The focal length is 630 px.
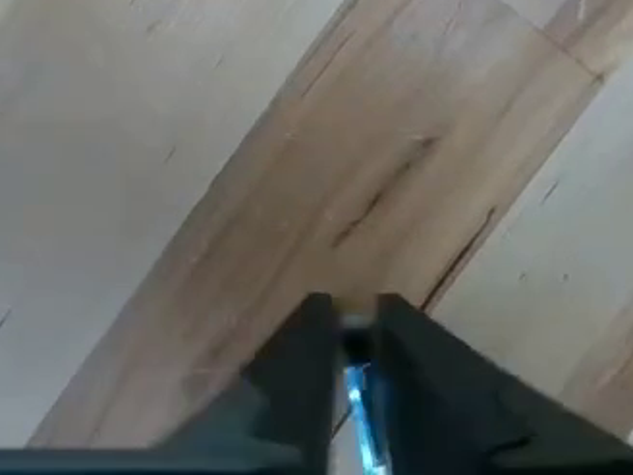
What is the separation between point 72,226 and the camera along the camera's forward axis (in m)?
0.089

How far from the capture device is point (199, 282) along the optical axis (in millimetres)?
89

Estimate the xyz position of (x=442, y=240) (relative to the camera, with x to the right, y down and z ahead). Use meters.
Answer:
(0.018, 0.000, 0.089)

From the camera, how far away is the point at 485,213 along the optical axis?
3.49 inches

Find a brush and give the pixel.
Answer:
(363, 443)

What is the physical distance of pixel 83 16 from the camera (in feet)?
0.275

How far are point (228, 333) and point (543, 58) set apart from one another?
5.8 centimetres

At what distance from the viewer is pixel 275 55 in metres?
0.083

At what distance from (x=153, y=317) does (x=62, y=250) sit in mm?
16

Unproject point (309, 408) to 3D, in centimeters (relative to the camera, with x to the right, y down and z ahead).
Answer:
(-0.1, 1.8, 6.6)

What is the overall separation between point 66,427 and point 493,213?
7.0cm

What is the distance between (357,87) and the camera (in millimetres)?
84

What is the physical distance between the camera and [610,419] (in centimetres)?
9.4

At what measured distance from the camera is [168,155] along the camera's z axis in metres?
0.085
